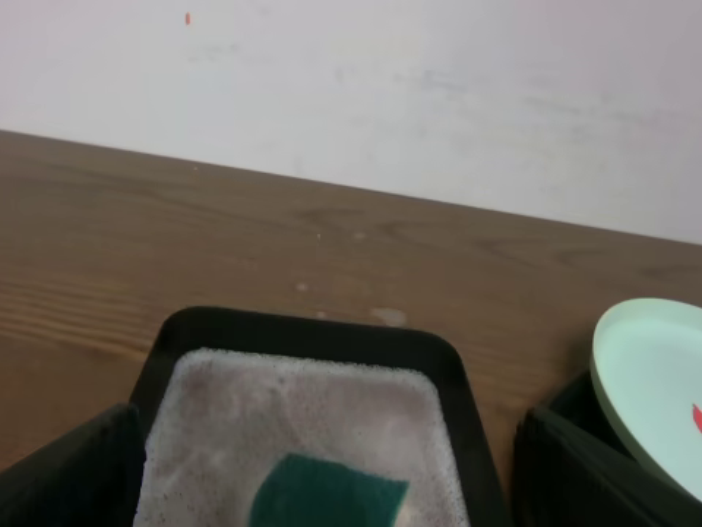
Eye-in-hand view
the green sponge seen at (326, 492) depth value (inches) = 8.7
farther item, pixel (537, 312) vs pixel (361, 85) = pixel (361, 85)
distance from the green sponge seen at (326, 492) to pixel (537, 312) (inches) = 11.4
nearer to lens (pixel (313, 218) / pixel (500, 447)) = pixel (500, 447)
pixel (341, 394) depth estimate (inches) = 12.0
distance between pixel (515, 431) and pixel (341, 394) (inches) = 4.6
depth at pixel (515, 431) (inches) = 12.4
